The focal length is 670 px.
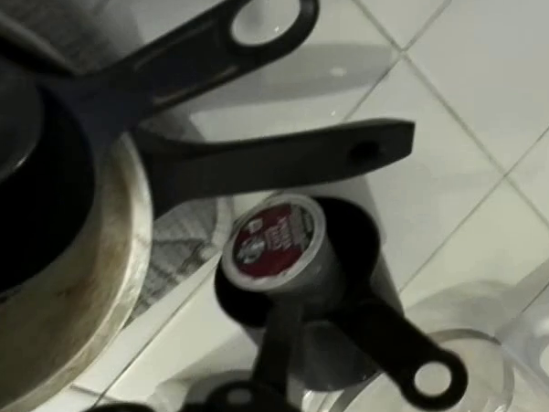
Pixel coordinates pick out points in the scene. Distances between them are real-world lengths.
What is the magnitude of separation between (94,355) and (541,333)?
0.891ft

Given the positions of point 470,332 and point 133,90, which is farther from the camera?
point 470,332

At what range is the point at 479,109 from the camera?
1.135ft

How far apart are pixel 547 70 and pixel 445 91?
65 millimetres

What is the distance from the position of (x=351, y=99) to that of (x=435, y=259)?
0.123 meters

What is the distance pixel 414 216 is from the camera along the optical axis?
1.200 feet

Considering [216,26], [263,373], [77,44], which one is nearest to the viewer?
[263,373]

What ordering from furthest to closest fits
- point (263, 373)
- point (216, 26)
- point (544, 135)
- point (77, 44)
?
point (544, 135) > point (77, 44) > point (216, 26) > point (263, 373)

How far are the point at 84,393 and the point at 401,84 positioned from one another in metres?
0.215

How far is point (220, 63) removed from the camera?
21.0 cm

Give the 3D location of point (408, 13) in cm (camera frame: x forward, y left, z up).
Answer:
(30.5, -6.1, 8.8)

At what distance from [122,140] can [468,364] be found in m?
0.276

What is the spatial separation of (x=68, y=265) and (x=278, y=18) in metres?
0.131

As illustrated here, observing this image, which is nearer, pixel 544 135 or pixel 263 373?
pixel 263 373

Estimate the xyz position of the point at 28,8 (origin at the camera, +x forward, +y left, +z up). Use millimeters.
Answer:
(249, 83, 68)

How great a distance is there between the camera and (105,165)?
0.230 metres

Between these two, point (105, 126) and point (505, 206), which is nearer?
point (105, 126)

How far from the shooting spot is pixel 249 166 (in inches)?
9.85

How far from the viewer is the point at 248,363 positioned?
1.223ft

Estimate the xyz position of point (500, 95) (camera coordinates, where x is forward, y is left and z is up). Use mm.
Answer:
(347, -120, 59)

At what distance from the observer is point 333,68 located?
0.306m

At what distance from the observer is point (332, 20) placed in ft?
0.965

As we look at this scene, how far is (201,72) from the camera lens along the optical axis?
21.0 centimetres
